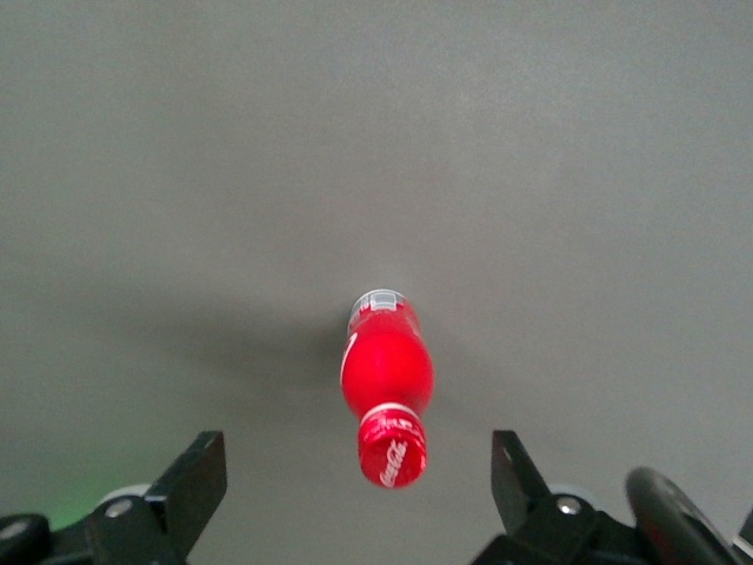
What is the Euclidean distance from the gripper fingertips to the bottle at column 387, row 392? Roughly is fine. 4 centimetres.
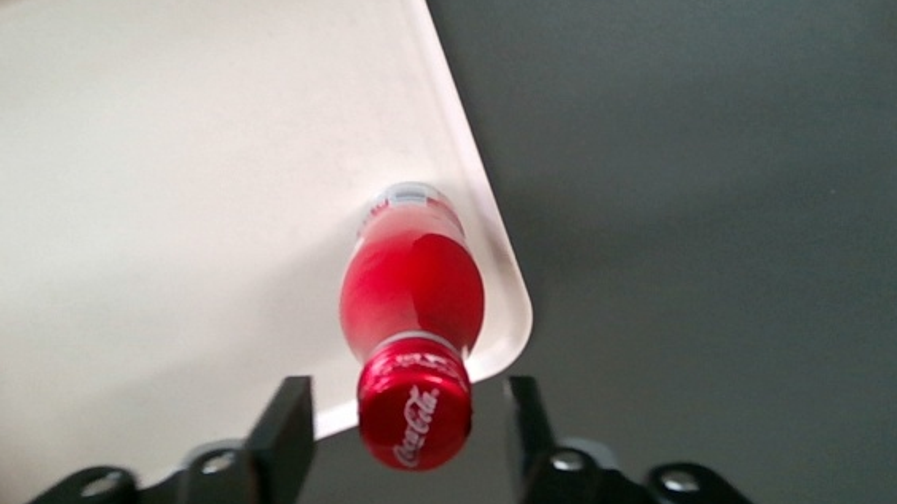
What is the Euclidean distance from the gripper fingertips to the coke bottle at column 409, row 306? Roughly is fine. 3 centimetres.
